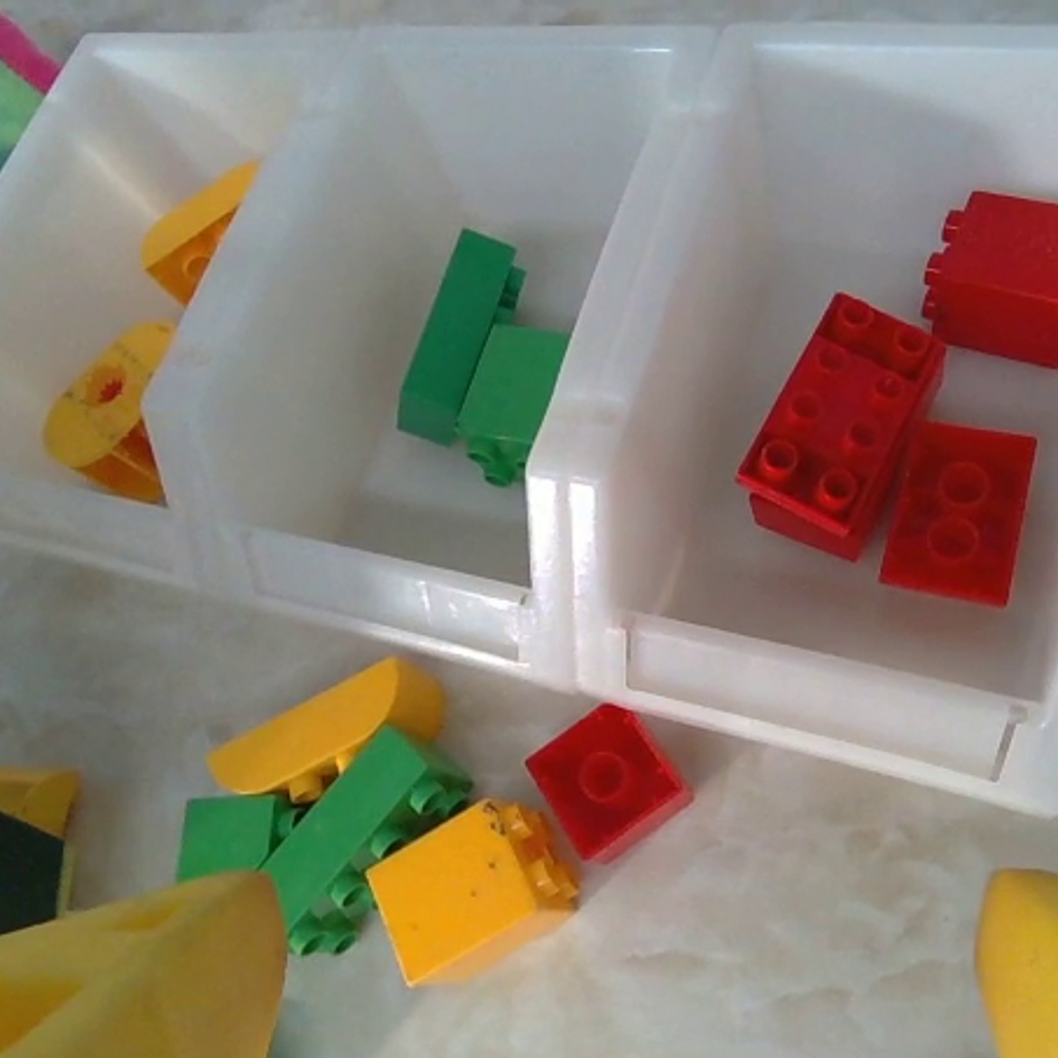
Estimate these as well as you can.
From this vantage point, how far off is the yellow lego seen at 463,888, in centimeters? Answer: 23.0cm.
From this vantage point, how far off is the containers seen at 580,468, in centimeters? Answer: 21.0cm.
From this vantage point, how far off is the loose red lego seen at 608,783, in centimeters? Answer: 24.2cm.
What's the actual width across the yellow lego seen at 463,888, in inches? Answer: 2.0in.
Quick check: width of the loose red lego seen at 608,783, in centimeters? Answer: 3.2cm.
